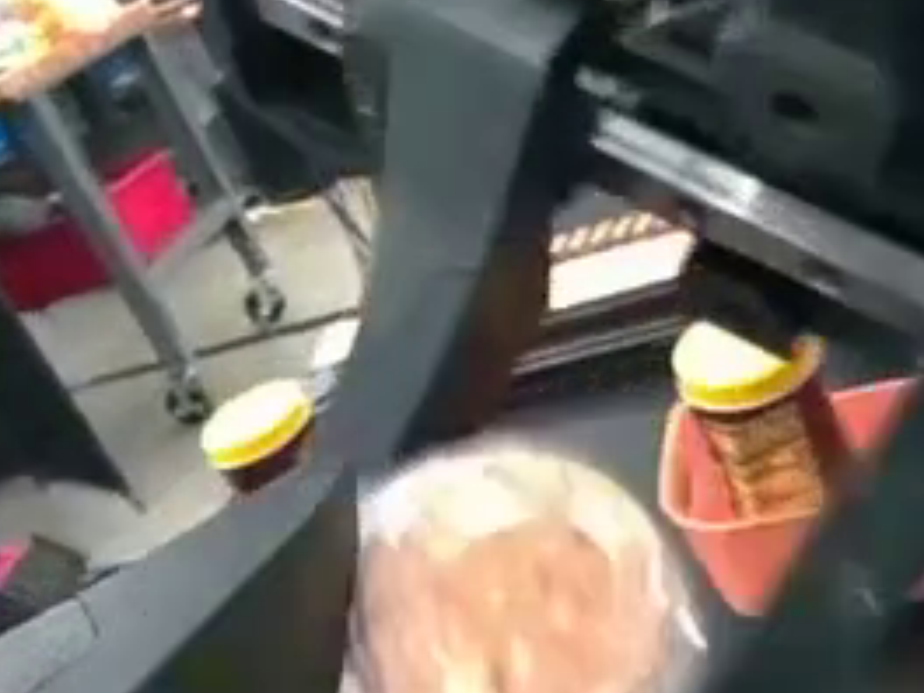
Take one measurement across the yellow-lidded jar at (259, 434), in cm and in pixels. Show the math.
Actual size: about 5.1 cm
Edge pixels: (221, 473), (303, 391)
Size in pixels = sqrt((303 - 221)^2 + (473 - 391)^2) = 116 px
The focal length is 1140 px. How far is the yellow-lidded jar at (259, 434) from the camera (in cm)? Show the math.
Distance = focal length * actual size / size in pixels = 1140 * 5.1 / 116 = 50.1 cm
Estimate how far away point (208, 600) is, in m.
0.074
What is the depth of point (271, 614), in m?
0.081
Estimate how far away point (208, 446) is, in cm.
51.1
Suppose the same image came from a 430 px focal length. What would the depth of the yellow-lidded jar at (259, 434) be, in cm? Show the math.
Distance = focal length * actual size / size in pixels = 430 * 5.1 / 116 = 18.9 cm
